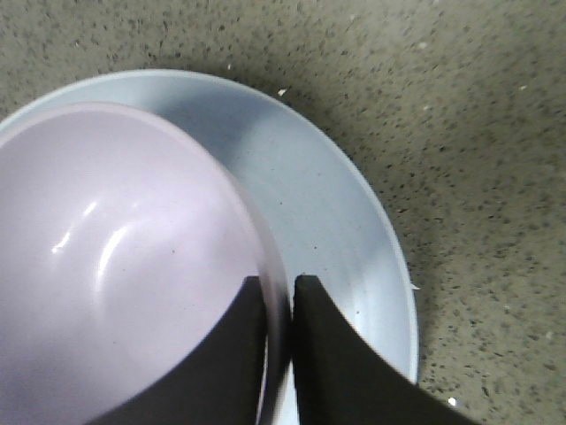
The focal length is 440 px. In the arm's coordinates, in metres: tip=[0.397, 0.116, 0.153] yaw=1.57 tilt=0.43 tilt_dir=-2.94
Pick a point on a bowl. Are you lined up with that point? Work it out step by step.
Bowl: pixel (134, 239)
Where the gripper would land: (285, 310)
Error right in the picture ≈ -0.062 m
Error up in the picture ≈ 0.016 m
Picture right, in the arm's axes = (cos(yaw), sin(yaw)) = (cos(1.57), sin(1.57)) = (0.001, 1.000)
Picture up, in the arm's axes = (-sin(yaw), cos(yaw)) = (-1.000, 0.001)
Move = error right × picture right + error up × picture up = -0.062 × (0.001, 1.000) + 0.016 × (-1.000, 0.001) = (-0.016, -0.062) m
Goal = tip + move = (0.397, 0.116) + (-0.016, -0.062) = (0.381, 0.054) m
Length of the move = √((-0.016)² + (-0.062)²) = 0.064 m
Lined up (within 0.02 m)? 0.064 ≥ 0.02, so no
